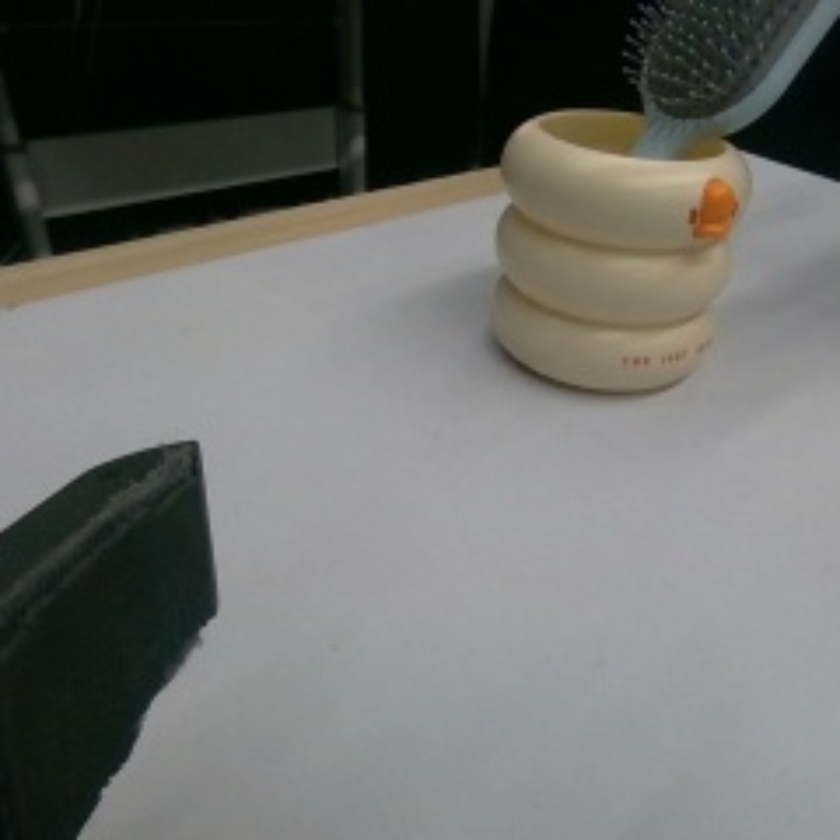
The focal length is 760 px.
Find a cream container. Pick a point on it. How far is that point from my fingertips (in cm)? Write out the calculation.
Where the fingertips would meet: at (579, 470), depth: about 11.4 cm
Cream container: at (614, 222), depth: about 28.4 cm
Forward = object depth - fingertip depth = 28.4 - 11.4 = 17.0 cm
Right of the fingertips: about 2.8 cm
Down from the fingertips: about -8.1 cm
Straight-line distance = sqrt(forward^2 + right^2 + down^2) = sqrt(17.0^2 + 2.8^2 + (-8.1)^2) = 19.0 cm
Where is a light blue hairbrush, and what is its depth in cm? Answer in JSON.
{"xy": [719, 54], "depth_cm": 30.1}
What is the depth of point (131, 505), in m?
0.070
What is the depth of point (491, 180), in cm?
63.4
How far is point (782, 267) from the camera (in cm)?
48.1
